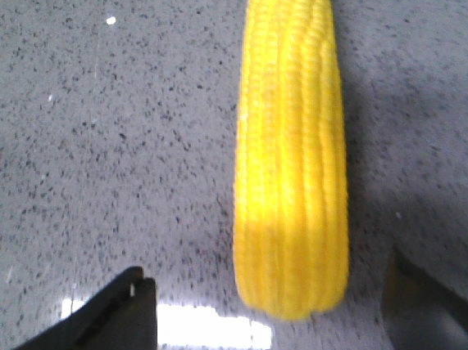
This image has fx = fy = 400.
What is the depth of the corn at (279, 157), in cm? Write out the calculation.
Real span ≈ 4.8 cm
Opposite edges: (236, 157), (345, 157)
Span in pixels = 345 − 236 = 109 px
Distance = focal length × real span ÷ span in pixels = 400 × 4.8 ÷ 109 = 17.6 cm
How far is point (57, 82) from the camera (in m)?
0.226
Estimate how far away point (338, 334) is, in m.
0.200
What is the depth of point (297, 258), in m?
0.163
